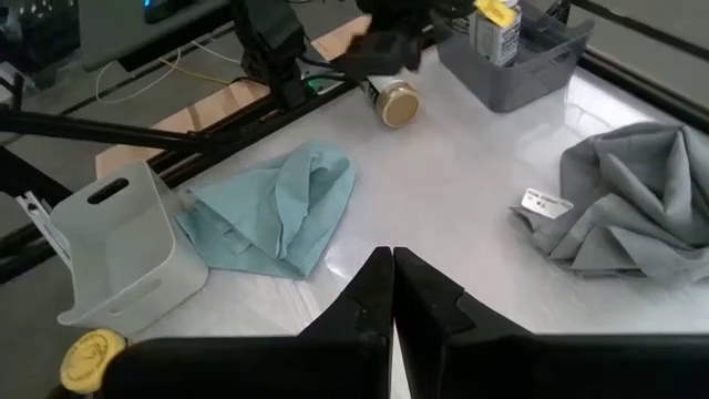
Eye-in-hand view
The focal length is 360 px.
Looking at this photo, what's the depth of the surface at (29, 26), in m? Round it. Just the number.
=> 2.75
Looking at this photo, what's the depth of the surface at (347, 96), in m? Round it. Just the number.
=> 0.59
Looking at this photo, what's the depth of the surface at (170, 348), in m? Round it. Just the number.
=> 0.03
